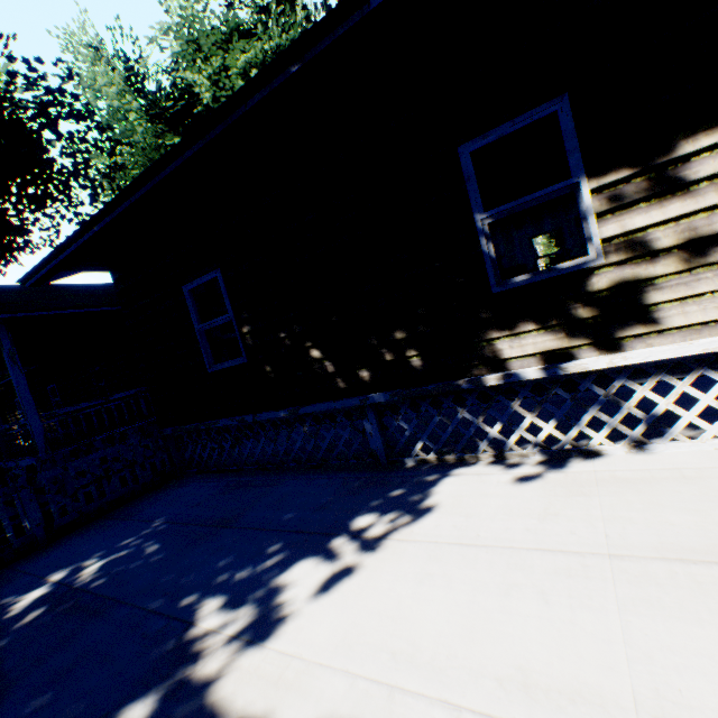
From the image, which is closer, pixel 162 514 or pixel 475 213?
pixel 475 213

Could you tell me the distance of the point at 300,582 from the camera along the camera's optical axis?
3088 millimetres

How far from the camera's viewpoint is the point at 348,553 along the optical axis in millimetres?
3312

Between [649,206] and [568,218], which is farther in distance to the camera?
[568,218]

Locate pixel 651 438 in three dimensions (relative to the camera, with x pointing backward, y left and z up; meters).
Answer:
(-3.88, -3.16, -0.86)

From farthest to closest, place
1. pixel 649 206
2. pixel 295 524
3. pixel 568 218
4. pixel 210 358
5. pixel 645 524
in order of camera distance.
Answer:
pixel 568 218
pixel 210 358
pixel 295 524
pixel 649 206
pixel 645 524

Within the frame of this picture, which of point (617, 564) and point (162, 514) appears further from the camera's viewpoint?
point (162, 514)

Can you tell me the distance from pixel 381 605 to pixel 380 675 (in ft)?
1.72

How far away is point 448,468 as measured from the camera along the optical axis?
450 centimetres

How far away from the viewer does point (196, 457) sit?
7.34m

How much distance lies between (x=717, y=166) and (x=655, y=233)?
1.98ft

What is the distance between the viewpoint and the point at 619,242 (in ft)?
11.0

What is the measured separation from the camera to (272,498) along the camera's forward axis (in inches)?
200

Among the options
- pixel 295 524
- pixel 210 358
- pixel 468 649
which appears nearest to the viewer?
pixel 468 649

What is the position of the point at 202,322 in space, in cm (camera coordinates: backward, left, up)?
(-658, 287, 67)

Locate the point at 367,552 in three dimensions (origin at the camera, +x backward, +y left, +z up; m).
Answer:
(-3.25, -0.08, -1.75)

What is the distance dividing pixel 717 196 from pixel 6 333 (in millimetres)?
12439

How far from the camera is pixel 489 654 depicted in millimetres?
2020

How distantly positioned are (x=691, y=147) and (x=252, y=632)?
5218 millimetres

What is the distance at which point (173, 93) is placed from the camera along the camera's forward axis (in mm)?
32062

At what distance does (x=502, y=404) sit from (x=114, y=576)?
6.10 meters

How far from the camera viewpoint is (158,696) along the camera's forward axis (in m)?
2.34

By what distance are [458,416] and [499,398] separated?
557 millimetres
